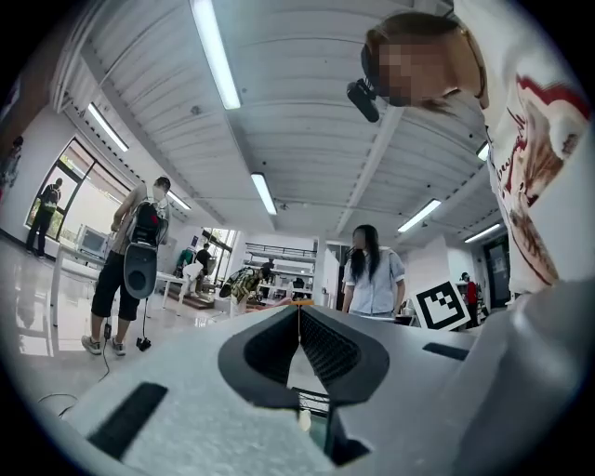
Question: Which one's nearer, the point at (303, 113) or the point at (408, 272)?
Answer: The point at (303, 113).

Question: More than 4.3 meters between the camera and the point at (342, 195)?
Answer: No.

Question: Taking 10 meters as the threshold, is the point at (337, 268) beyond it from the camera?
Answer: No.

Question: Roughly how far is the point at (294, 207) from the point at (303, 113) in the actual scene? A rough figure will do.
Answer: 2.2 meters.

